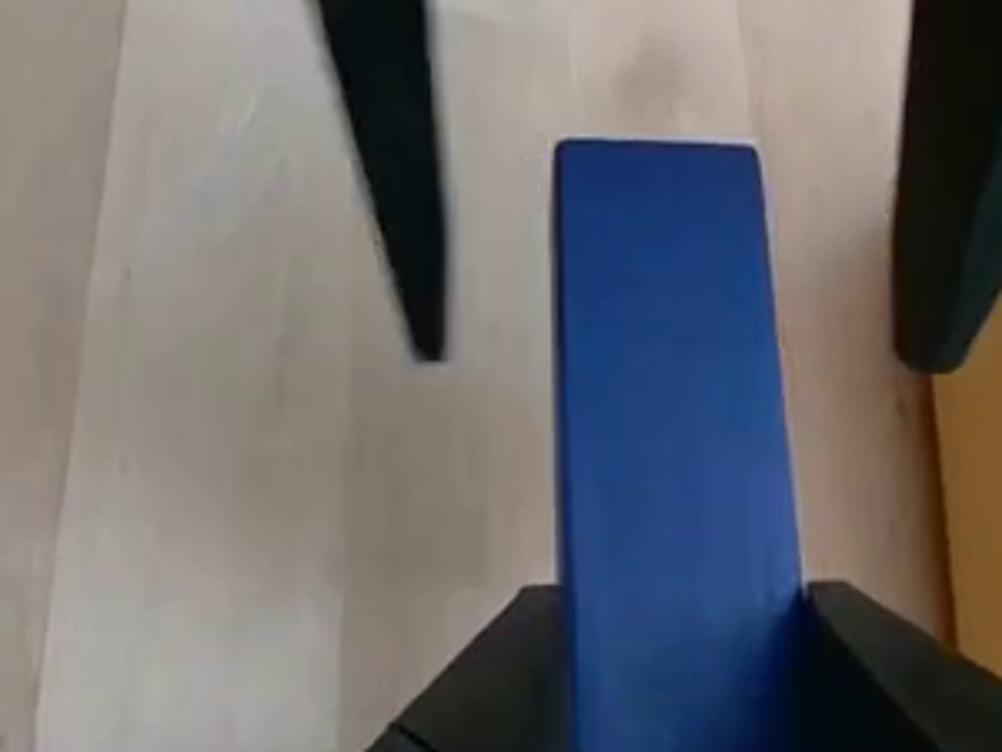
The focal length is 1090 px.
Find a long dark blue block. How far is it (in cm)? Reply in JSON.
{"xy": [679, 553], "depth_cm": 10.9}
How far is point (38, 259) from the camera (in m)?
0.192
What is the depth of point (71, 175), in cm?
19.8
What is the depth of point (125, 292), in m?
0.195
